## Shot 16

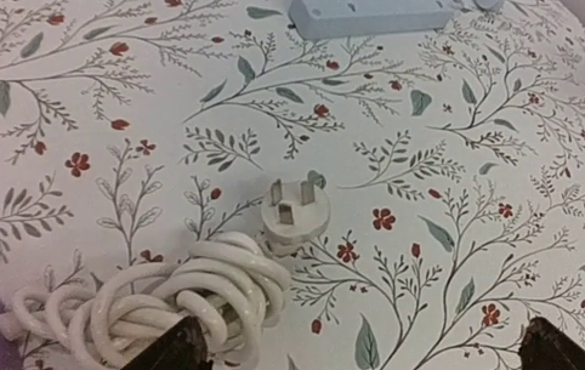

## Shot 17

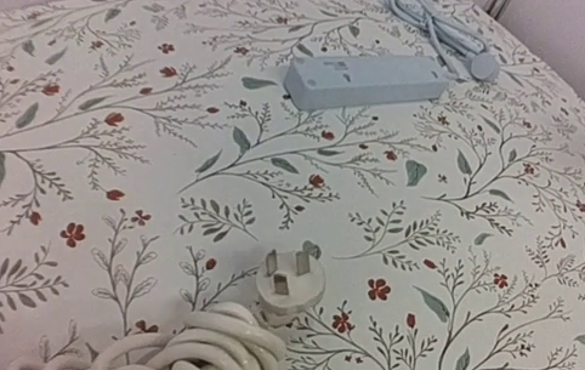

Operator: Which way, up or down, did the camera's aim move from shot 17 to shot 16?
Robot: Down.
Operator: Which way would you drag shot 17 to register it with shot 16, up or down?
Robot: Up.
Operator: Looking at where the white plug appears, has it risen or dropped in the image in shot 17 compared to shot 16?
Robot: Dropped.
